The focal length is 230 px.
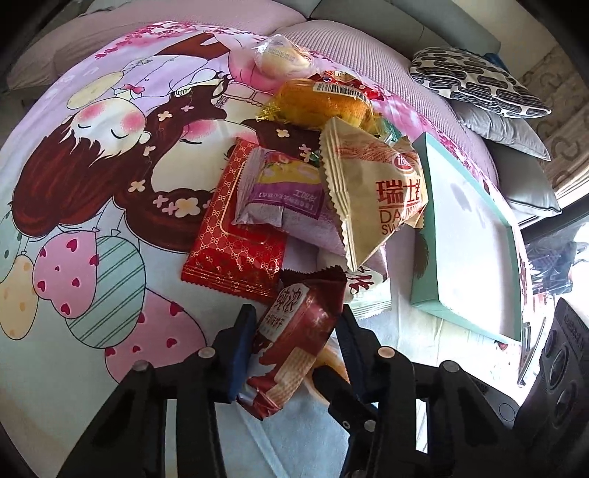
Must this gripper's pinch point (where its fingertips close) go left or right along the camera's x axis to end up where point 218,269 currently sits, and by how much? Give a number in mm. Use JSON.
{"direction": "left", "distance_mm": 43}

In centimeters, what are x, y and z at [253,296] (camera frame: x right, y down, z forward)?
(-2.4, 2.6, 13.0)

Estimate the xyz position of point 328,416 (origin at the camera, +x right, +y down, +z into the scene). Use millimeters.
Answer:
(24, 109, 121)

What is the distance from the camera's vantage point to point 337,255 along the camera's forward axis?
0.141 m

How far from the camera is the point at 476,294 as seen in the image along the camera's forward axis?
21.2cm

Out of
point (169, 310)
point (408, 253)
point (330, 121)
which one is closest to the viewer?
point (330, 121)

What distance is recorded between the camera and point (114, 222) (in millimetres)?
111

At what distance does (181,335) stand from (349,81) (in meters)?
0.271

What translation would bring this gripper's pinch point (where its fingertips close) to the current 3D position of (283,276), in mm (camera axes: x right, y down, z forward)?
(-6, -21, 1)

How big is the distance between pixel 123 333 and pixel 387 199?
0.501 feet

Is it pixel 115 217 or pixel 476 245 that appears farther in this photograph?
pixel 476 245

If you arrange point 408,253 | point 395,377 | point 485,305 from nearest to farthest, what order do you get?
point 395,377
point 408,253
point 485,305

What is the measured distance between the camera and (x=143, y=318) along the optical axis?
0.339 ft

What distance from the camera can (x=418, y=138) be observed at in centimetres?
23.2

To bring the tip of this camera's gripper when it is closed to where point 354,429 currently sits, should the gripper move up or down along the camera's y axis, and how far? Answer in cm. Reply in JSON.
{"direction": "down", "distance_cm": 4.5}

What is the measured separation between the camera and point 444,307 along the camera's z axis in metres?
0.147

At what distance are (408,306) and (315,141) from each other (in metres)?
0.167

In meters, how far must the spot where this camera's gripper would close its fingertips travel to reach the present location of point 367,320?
0.060

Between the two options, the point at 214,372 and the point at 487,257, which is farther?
the point at 487,257

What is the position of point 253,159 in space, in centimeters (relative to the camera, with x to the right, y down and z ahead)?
(-2.5, -5.9, 13.3)

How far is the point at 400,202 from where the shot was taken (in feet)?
0.277

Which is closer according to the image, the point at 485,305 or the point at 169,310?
the point at 169,310

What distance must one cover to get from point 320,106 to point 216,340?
0.587 feet

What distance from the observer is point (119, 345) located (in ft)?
0.305

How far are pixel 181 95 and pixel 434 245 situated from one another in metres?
0.258

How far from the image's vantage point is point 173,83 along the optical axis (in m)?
0.147

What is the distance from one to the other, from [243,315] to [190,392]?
0.052 meters
